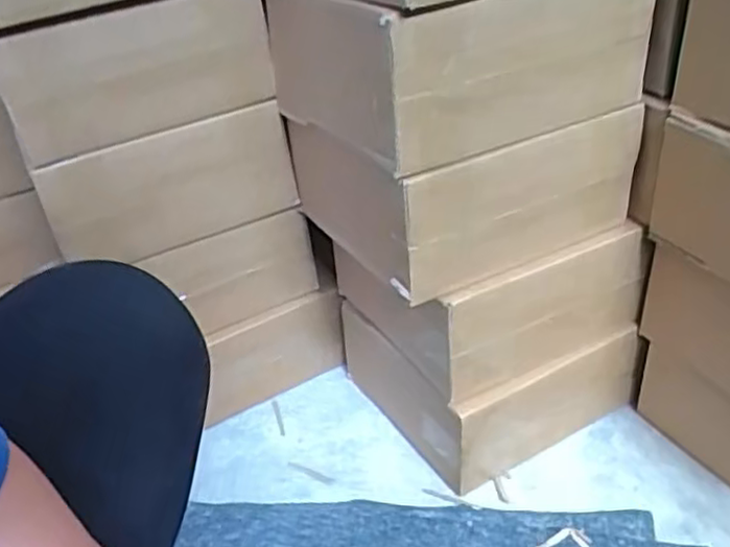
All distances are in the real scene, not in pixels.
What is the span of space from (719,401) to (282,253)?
18.71 inches

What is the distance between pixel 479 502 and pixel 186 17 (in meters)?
0.563

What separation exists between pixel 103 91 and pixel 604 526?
65.2 centimetres

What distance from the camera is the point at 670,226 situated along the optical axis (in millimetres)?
675

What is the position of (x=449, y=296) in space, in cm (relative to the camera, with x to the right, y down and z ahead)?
(7.5, 2.1, 63.7)

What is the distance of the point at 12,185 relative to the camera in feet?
2.751

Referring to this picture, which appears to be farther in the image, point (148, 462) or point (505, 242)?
point (505, 242)

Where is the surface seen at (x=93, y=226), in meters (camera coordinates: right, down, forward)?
(-0.272, -0.048, 0.693)

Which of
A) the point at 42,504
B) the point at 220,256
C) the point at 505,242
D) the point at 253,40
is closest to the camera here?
the point at 42,504

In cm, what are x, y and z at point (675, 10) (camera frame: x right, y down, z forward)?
(25.8, -22.0, 61.2)

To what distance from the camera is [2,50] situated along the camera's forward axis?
24.55 inches

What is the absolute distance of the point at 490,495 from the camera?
0.760m

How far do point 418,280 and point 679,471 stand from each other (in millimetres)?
386

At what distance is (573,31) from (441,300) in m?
0.244

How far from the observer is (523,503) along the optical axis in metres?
0.753

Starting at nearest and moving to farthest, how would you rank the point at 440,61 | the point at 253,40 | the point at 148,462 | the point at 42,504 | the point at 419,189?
the point at 42,504 → the point at 148,462 → the point at 440,61 → the point at 419,189 → the point at 253,40

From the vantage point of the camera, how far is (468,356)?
673mm

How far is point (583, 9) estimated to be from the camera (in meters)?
0.571

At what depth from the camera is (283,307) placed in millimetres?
832

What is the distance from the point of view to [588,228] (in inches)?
26.52

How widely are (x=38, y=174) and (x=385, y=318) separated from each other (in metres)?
0.368

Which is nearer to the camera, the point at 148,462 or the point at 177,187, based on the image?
the point at 148,462

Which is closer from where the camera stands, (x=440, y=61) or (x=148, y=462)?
(x=148, y=462)
